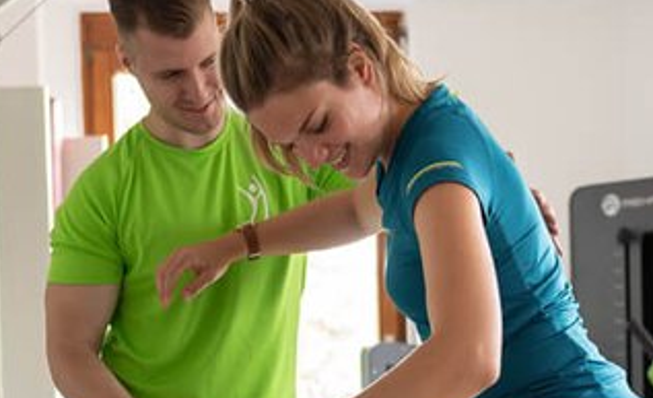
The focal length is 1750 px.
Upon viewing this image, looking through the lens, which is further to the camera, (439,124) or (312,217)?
(312,217)

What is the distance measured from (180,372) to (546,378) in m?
0.64

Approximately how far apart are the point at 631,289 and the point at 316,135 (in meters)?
3.52

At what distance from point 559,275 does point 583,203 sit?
3517 millimetres

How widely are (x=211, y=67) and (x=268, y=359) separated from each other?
38 centimetres

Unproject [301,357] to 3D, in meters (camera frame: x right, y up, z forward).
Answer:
(-0.08, -0.54, 5.91)

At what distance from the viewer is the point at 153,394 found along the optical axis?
2.26 m

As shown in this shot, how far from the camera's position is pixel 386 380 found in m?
1.66

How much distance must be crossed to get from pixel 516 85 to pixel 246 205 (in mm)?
3681

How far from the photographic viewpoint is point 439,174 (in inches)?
65.8

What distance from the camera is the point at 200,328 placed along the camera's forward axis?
2.25 metres

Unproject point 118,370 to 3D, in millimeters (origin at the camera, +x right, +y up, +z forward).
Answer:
(-269, -222, 2287)

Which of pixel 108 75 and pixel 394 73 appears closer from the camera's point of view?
pixel 394 73

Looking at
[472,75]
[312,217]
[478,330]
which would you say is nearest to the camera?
[478,330]

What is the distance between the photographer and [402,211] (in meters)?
1.76

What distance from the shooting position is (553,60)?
592 centimetres

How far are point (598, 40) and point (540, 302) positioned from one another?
4.29 metres

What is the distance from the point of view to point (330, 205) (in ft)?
7.18

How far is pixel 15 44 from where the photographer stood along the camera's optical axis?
222 inches

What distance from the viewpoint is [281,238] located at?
2205 mm

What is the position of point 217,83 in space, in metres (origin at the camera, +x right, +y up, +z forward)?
(-0.14, 0.15, 2.28)

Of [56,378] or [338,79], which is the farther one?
[56,378]

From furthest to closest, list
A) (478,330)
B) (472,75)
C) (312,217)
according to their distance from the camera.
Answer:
1. (472,75)
2. (312,217)
3. (478,330)
